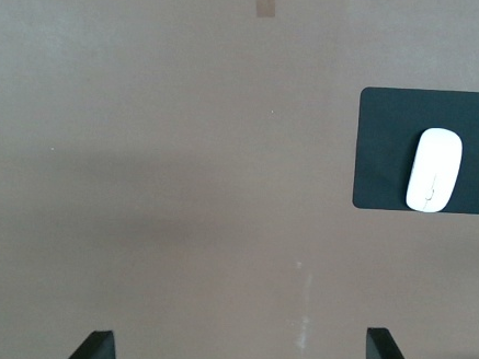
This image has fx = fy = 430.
(1) I need to know whether the mouse is less than 0.2m from the hand's fingertips. Reply YES or NO.
Solution: NO.
